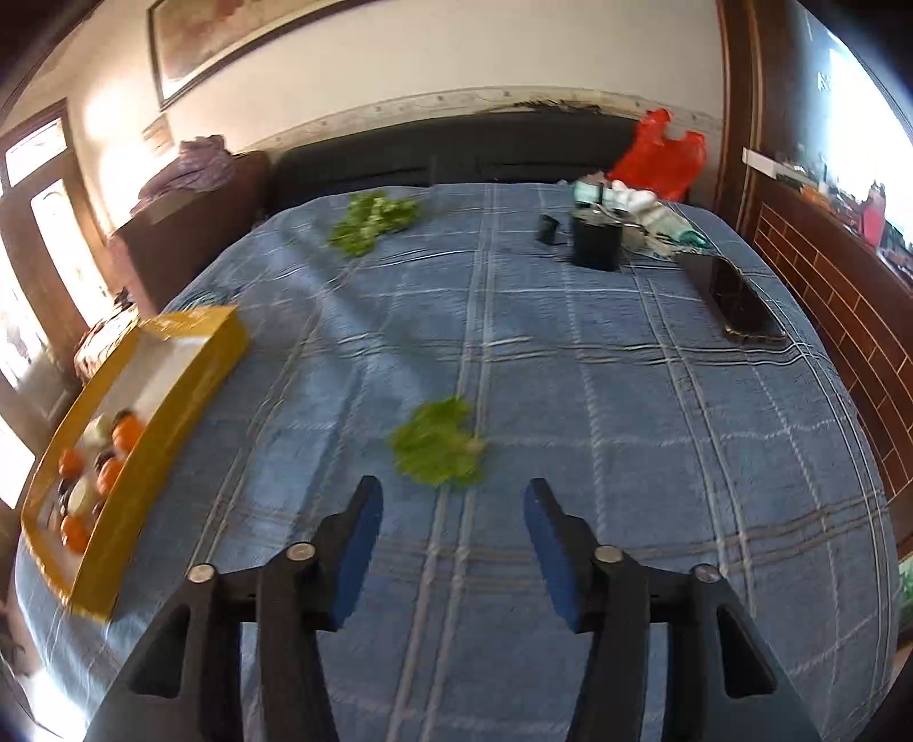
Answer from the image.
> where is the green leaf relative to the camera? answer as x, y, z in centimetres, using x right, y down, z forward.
(-0.6, 2.9, 20.3)
